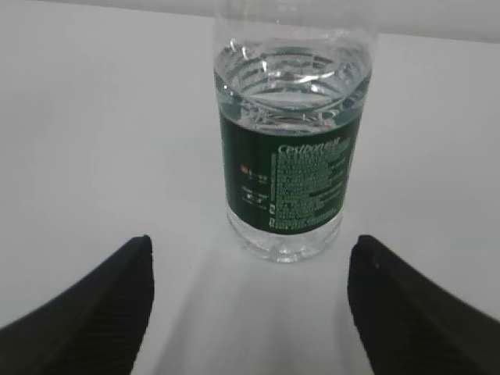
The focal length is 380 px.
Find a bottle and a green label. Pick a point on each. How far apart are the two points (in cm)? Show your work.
Bottle: at (295, 199), depth ≈ 15.6 cm
Green label: at (287, 180), depth ≈ 14.9 cm
Gap across the image ≈ 0.9 cm
Depth gap = 15.6 - 14.9 = 0.7 cm
Distance = √(gap across the image² + depth gap²) = √(0.9² + 0.7²) = 1.1 cm
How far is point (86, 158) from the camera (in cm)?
25.5
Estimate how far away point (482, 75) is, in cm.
32.7
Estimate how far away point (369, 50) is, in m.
0.37
